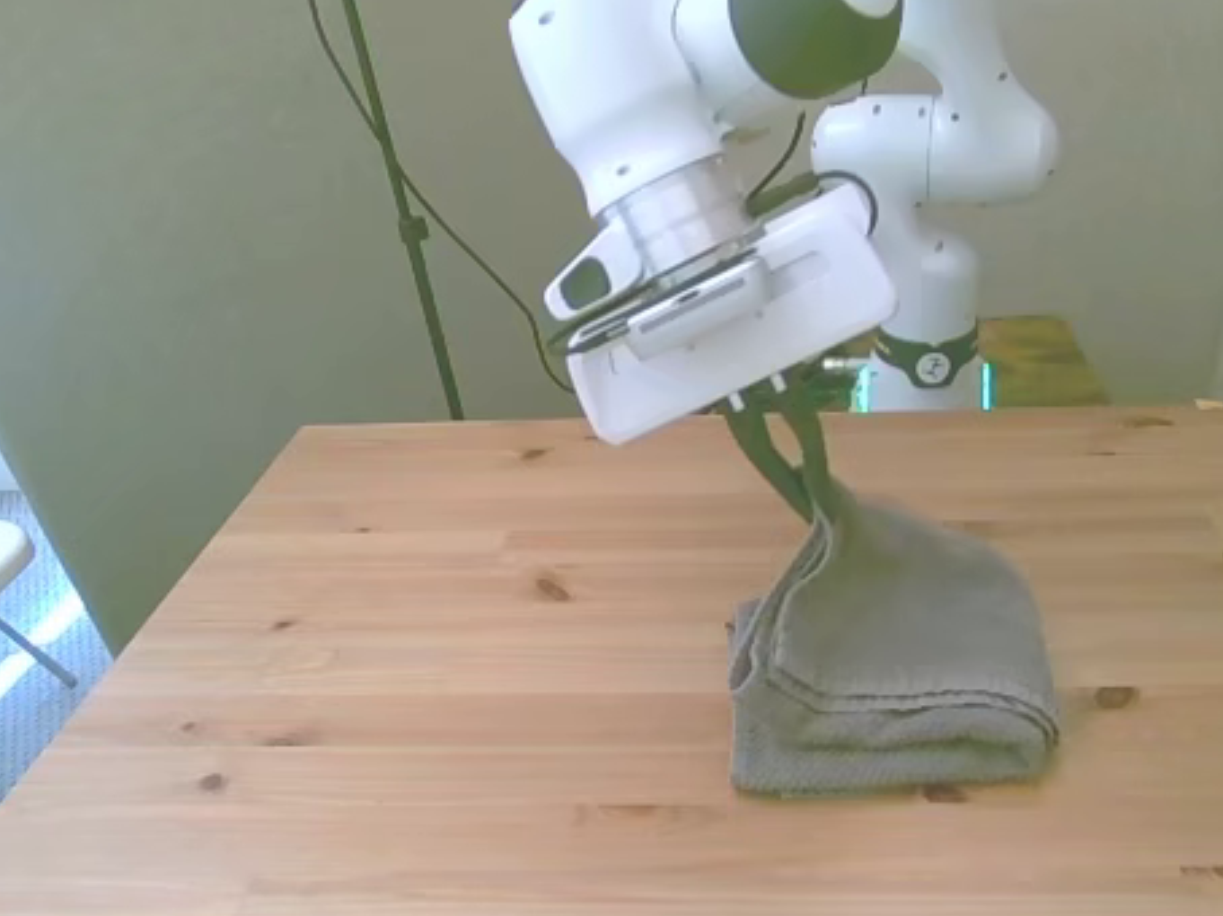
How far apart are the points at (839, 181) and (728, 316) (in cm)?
9.9
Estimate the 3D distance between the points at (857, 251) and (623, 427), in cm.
17.4
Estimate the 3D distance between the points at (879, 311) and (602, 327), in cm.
16.1
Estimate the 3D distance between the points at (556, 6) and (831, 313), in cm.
21.9
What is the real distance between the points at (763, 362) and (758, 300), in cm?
3.6
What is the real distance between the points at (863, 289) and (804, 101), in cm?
11.2
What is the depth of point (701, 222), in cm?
58.8
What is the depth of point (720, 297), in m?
0.62
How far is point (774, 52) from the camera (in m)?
0.56
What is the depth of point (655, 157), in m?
0.58
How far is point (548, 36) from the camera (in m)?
0.57
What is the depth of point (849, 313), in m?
0.61
